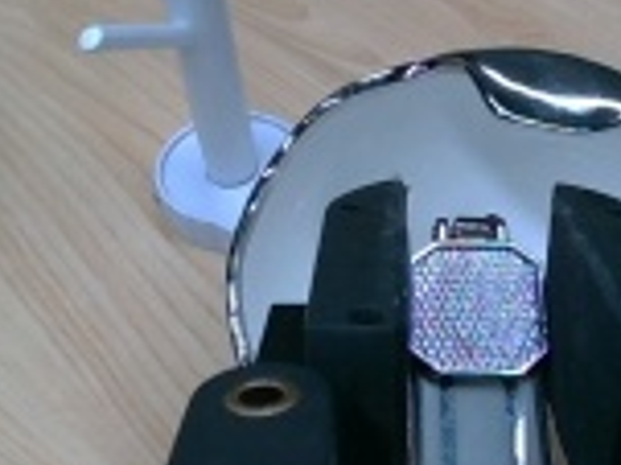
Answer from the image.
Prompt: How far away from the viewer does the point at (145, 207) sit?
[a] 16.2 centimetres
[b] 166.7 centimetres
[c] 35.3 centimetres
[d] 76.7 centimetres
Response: [c] 35.3 centimetres

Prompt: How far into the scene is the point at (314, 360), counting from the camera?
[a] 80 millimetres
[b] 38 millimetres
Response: [a] 80 millimetres

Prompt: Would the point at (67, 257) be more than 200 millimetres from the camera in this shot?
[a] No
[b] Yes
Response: [b] Yes

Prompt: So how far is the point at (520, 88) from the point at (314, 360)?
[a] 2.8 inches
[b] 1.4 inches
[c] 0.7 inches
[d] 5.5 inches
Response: [d] 5.5 inches

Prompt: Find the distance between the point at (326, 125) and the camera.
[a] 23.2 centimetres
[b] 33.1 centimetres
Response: [a] 23.2 centimetres

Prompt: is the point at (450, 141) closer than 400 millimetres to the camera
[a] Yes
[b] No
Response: [a] Yes

